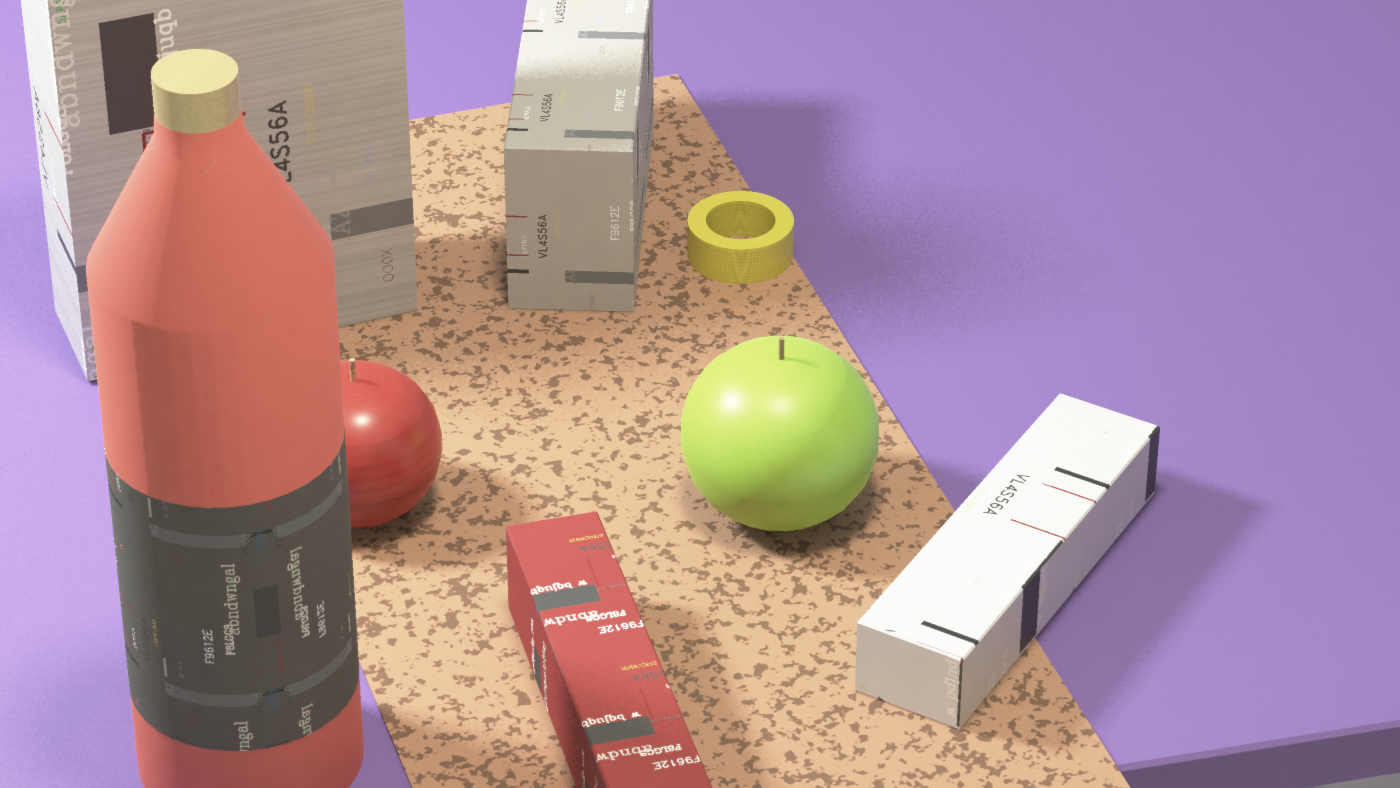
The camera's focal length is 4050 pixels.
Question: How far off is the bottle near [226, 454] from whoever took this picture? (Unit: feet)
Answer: Depth: 4.7 feet.

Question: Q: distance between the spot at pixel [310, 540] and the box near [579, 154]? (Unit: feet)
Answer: roughly 1.1 feet

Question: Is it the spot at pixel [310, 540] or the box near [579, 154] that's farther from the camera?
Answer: I'd go with the box near [579, 154].

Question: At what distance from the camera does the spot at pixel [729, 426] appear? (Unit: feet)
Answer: 5.4 feet or so.

